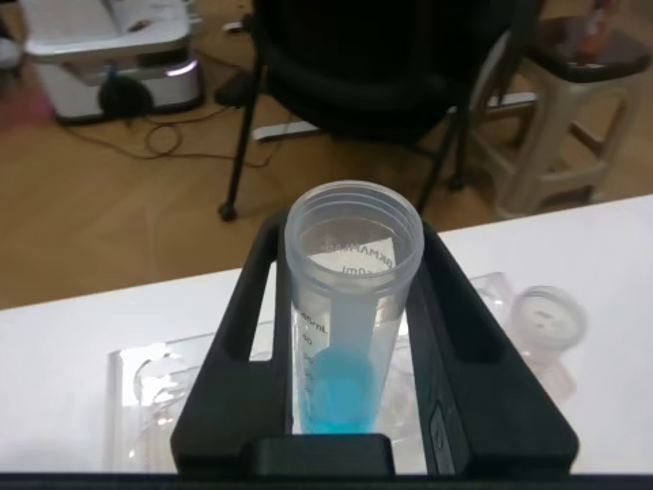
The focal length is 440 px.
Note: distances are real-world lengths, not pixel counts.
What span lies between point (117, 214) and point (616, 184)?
1.66 meters

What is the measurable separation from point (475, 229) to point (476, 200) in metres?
1.11

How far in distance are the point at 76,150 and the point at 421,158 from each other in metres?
1.25

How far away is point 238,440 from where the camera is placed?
78 mm

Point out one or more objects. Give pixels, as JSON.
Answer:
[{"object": "tube", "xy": [350, 339]}]

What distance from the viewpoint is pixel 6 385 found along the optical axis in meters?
0.28

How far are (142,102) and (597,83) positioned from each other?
4.856ft

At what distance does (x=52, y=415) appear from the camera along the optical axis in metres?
0.27

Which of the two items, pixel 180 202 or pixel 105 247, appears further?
pixel 180 202

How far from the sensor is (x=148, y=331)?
1.036ft

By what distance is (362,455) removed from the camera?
78 millimetres

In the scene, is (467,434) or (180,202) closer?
(467,434)

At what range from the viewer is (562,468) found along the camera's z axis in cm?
7.9

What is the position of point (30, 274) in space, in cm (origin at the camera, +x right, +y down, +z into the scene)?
(-83.3, 8.2, 119.3)

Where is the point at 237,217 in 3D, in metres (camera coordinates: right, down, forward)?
(-0.280, -0.087, 1.368)

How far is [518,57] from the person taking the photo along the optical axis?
91.1cm

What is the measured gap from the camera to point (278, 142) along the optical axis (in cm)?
161.9

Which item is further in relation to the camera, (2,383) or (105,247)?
(105,247)
